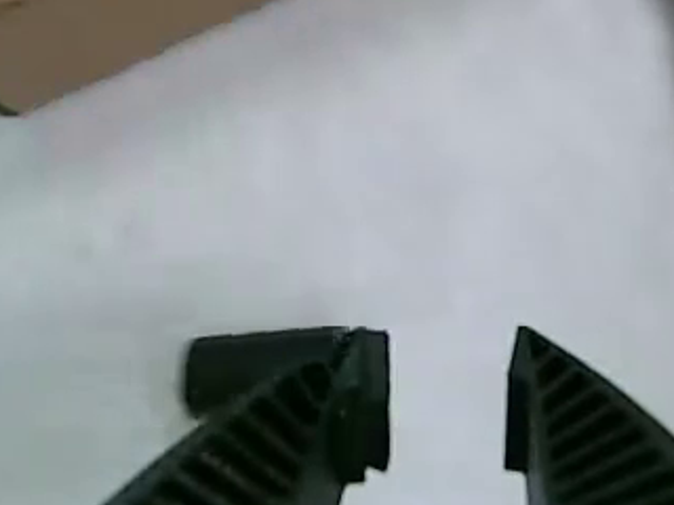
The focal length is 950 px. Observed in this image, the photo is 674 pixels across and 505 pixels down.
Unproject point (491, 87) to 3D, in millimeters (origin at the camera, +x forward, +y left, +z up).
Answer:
(221, -36, 39)

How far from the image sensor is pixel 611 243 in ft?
0.69

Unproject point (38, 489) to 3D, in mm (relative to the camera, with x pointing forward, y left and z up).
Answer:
(229, 68, -54)

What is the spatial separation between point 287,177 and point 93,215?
48mm

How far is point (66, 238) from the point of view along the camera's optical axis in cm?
23.7

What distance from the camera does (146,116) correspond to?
0.776 feet

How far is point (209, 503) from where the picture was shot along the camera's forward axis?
0.10 metres

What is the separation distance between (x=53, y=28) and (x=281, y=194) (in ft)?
0.20

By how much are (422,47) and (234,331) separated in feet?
0.26

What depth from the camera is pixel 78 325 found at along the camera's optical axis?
9.17 inches

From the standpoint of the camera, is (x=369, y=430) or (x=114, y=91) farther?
(x=114, y=91)

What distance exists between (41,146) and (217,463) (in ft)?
0.51

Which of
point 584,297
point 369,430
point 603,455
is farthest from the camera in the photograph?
point 584,297

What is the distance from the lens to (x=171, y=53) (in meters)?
0.24

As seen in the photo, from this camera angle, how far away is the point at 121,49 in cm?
22.2

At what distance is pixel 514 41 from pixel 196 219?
87mm

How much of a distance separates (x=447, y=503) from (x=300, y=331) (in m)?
0.05

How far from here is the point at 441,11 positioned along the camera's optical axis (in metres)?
0.23

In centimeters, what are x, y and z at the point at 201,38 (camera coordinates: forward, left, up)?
(23.6, 3.3, 5.2)

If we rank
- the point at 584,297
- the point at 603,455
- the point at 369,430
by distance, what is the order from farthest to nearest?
the point at 584,297
the point at 369,430
the point at 603,455

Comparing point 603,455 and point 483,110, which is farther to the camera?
point 483,110

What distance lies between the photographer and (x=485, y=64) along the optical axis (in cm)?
22.2
